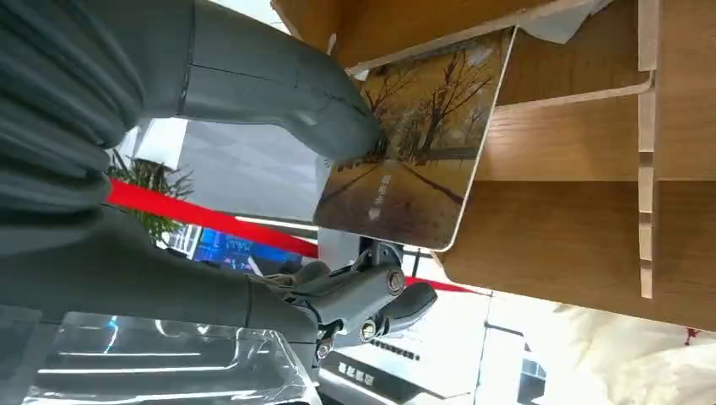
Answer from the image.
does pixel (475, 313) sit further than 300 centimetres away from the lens yes
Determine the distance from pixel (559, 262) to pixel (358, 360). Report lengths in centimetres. 532.2
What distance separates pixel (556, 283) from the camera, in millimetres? 163
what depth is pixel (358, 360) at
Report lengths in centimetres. 504.2
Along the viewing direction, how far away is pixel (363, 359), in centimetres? 500.6
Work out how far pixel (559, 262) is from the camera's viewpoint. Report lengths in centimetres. 16.5
